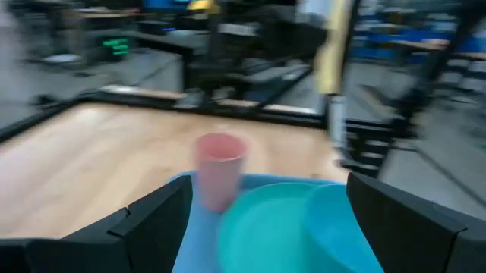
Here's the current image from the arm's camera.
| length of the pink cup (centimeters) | 12 |
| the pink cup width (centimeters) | 6 |
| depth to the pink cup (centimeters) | 39 |
